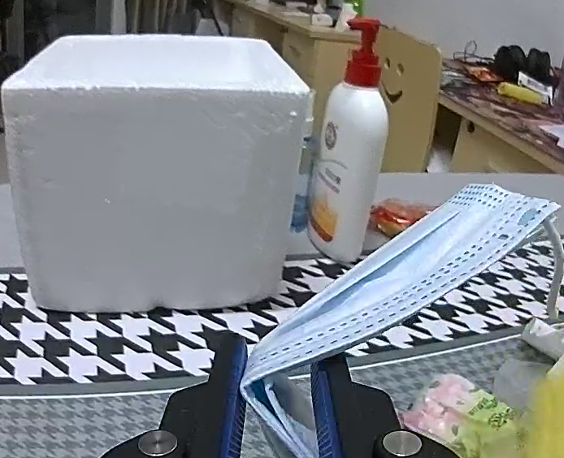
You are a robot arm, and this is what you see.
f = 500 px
measured depth of the blue face mask near (404, 270)	12cm
depth order the lotion pump bottle near (351, 149) vs the spot at pixel (414, 9) - farther	the spot at pixel (414, 9)
estimated depth of the white foam box near (152, 173)	28cm
more remote of the spot at pixel (228, 28) and the spot at pixel (126, 159)	the spot at pixel (228, 28)
